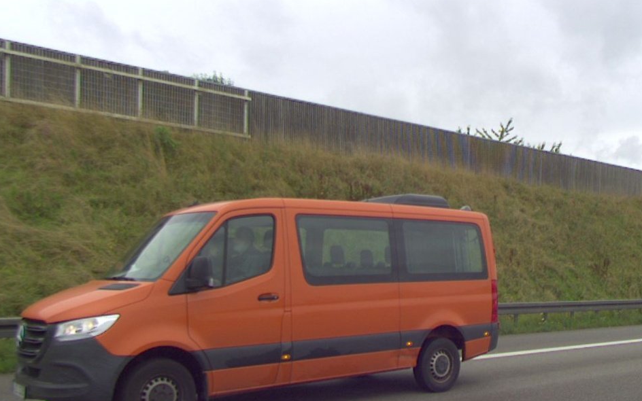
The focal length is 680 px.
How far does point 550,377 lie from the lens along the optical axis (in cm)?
931

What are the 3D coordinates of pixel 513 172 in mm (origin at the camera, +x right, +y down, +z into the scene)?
(10621, -1541, 36536)

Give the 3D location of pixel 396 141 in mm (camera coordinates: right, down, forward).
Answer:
(3587, -2652, 31887)

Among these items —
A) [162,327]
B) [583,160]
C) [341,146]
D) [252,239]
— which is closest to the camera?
[162,327]

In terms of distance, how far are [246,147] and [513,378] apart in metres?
17.9

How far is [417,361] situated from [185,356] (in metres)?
2.93

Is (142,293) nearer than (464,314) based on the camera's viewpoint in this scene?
Yes

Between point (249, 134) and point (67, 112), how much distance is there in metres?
7.01

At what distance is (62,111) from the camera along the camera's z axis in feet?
73.4

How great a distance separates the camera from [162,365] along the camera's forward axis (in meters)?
6.45

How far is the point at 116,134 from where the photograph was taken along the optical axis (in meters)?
22.8

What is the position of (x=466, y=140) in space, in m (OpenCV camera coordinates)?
(7.52, -2.98, 34.56)

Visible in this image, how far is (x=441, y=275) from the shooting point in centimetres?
853

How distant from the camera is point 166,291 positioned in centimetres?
672

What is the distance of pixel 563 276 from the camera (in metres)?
26.7

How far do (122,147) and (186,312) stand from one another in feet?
54.0

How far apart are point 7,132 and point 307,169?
33.5 feet

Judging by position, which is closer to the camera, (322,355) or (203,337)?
(203,337)

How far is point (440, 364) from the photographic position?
8.46m

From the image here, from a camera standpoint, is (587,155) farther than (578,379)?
Yes

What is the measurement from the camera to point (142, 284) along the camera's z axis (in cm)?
719

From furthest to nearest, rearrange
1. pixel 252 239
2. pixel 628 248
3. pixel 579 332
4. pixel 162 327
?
pixel 628 248 > pixel 579 332 > pixel 252 239 > pixel 162 327

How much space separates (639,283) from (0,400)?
26882mm
